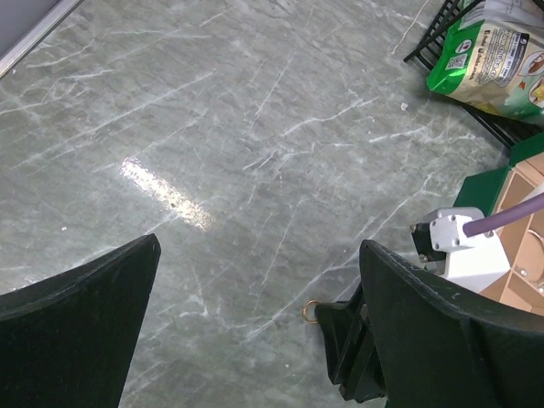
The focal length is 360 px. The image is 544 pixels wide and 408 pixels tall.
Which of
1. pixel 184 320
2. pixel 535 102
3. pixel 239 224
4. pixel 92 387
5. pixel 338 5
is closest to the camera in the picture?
pixel 92 387

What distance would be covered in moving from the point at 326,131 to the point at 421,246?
7.90 inches

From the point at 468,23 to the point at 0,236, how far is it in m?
0.503

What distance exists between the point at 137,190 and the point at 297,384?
23.5 centimetres

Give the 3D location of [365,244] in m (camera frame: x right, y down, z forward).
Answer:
(0.037, 0.016, 0.140)

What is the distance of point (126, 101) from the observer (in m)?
0.330

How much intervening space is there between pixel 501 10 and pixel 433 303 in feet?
1.394

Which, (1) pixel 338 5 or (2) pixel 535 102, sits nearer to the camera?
(2) pixel 535 102

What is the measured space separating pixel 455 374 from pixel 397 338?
34 millimetres

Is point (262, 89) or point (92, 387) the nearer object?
point (92, 387)

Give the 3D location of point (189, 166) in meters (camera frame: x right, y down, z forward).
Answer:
(-0.078, -0.035, 0.339)

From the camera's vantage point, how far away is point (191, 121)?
0.345 m

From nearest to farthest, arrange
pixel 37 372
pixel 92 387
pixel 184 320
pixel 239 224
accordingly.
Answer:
1. pixel 37 372
2. pixel 92 387
3. pixel 184 320
4. pixel 239 224

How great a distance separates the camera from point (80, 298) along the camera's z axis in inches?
3.56

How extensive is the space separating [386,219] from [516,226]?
0.164 m

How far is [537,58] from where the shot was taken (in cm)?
35.2

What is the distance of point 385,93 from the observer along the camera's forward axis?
1.367 ft

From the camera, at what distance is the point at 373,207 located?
390 millimetres

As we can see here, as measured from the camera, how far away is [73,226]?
0.303m

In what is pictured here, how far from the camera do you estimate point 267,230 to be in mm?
353

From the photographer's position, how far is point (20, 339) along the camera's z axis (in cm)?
6.9

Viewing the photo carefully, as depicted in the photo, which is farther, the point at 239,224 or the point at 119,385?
the point at 239,224

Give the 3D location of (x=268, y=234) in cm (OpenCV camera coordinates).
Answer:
(-0.3, 3.0, 35.2)
